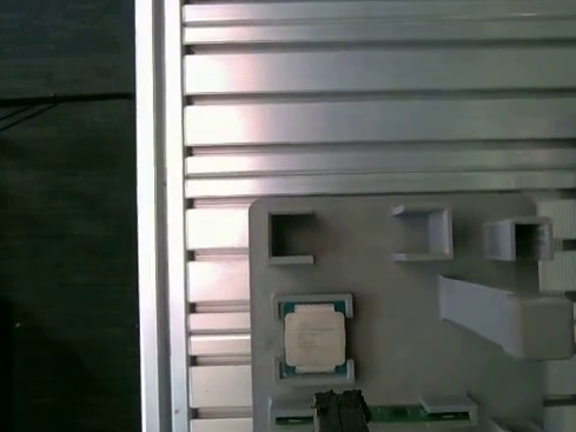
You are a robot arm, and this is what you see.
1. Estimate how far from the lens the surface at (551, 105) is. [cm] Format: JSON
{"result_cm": 35.6}
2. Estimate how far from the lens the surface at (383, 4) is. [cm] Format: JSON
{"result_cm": 36.5}
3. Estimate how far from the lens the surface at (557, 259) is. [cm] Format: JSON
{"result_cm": 34.9}
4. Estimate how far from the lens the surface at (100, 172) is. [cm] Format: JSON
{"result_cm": 121.7}
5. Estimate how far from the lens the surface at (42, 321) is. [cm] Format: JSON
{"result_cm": 118.9}
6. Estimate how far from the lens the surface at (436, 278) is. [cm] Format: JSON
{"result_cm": 34.5}
